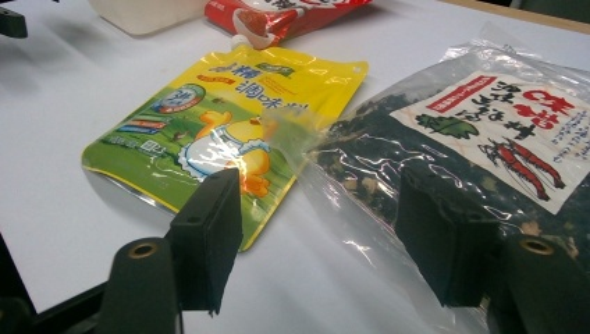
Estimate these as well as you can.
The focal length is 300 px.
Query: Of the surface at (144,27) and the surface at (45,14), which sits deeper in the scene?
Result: surface at (45,14)
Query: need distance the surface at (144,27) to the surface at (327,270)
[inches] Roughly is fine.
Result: 14
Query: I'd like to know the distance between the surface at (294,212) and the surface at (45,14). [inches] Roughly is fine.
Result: 18
